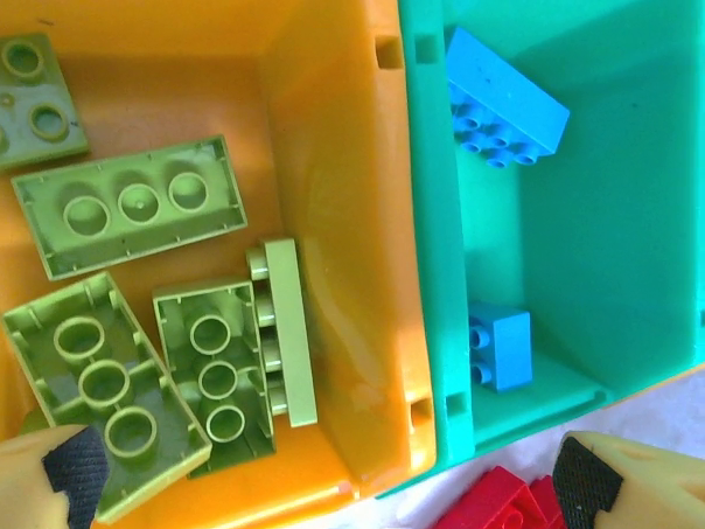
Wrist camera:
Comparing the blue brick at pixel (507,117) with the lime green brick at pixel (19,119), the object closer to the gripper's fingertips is the lime green brick.
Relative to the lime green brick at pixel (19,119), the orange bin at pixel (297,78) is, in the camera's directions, 0.08 m to the right, 0.02 m up and 0.01 m forward.
